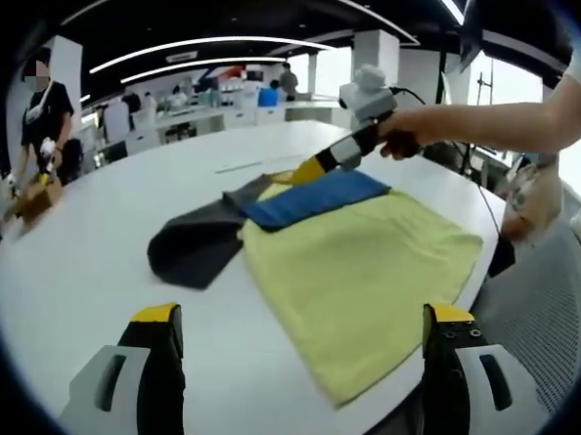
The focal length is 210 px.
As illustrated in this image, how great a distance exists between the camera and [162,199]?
407mm

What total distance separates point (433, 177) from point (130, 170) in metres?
1.060

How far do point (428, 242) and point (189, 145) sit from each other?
93.1 centimetres

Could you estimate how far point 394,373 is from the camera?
0.133 metres

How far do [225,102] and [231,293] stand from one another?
5.760 m

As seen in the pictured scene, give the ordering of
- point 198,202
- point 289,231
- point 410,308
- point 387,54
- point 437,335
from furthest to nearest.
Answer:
point 387,54, point 198,202, point 289,231, point 410,308, point 437,335

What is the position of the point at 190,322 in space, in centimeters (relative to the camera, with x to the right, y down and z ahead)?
(-10.9, 11.1, 18.5)

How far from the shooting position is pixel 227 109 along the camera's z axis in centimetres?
230.0

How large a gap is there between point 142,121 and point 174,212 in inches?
86.15

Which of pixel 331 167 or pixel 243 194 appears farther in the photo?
pixel 243 194

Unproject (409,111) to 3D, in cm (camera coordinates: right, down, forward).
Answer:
(15.6, -14.1, 21.7)

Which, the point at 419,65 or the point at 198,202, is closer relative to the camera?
the point at 198,202

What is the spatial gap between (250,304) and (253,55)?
744.2 cm

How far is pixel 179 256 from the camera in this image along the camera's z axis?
0.841 feet

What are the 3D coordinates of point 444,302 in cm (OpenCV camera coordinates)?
(19.0, 10.6, 19.0)

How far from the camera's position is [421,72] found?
314.9cm

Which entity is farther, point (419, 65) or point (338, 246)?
point (419, 65)

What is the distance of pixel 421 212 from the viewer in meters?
0.356

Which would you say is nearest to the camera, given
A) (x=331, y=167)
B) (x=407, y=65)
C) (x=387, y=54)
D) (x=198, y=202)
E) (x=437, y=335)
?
(x=437, y=335)

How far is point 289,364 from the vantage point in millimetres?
154

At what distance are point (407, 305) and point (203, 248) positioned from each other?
0.900ft

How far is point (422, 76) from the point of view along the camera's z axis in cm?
317.6

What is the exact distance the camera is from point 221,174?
19.97 inches
